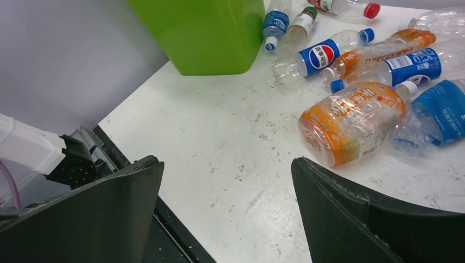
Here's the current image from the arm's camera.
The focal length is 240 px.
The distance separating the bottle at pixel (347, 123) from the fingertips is 28.6 cm.
